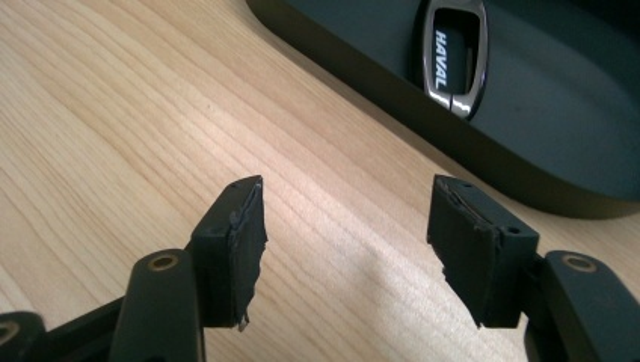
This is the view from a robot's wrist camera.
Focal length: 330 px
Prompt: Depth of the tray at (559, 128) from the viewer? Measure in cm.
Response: about 17.7cm

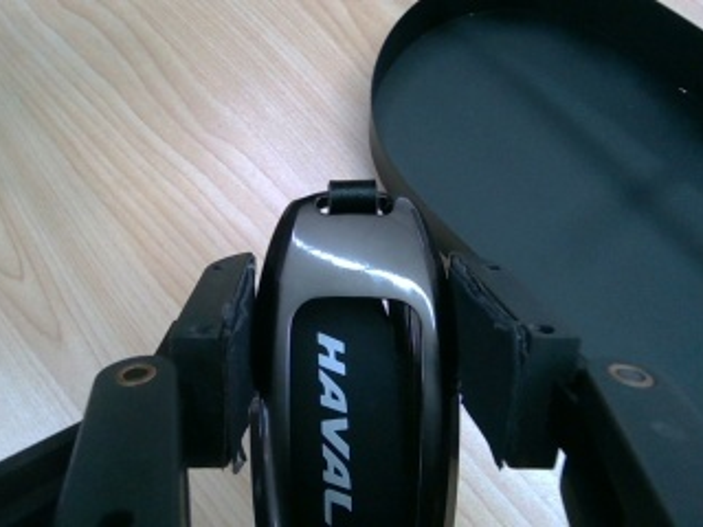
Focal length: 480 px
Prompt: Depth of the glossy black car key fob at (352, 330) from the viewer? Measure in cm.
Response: about 8.6cm

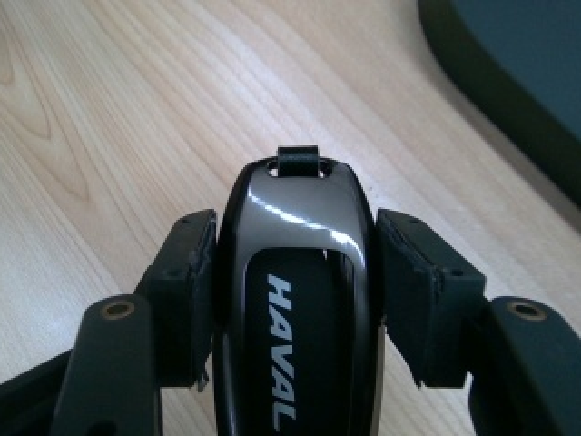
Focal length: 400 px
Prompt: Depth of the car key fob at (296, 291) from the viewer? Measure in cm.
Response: about 8.2cm

